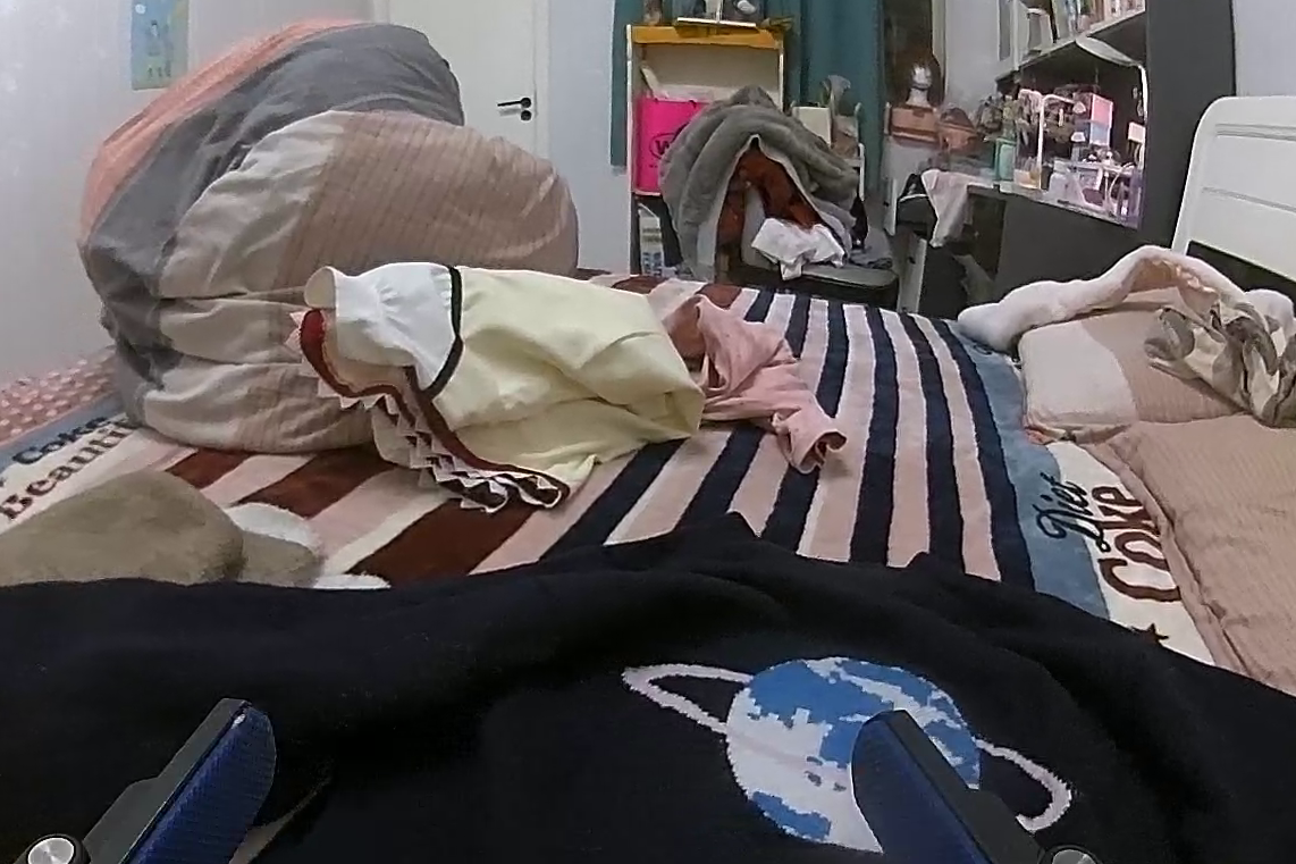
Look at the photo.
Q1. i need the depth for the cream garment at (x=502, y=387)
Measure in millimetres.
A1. I'd say 576 mm.

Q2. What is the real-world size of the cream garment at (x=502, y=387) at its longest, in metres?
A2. 0.352 m, roughly.

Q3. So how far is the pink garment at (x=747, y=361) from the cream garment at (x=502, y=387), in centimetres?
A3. It comes to 30.1 cm.

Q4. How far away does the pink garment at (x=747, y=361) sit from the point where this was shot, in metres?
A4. It's 0.729 m away.

